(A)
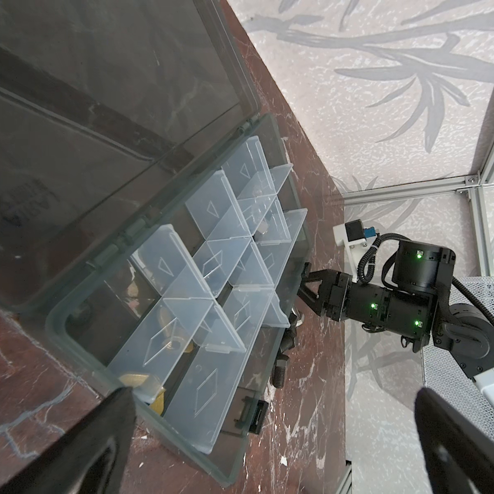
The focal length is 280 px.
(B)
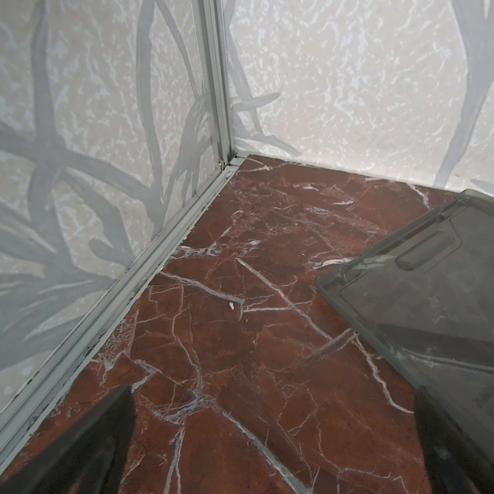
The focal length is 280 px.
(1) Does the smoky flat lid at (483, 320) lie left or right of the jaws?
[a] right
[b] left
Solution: a
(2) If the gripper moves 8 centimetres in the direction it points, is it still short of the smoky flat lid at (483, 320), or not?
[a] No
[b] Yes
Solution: b
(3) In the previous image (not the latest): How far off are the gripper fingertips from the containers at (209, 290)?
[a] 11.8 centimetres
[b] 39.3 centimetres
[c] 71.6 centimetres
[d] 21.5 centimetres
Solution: a
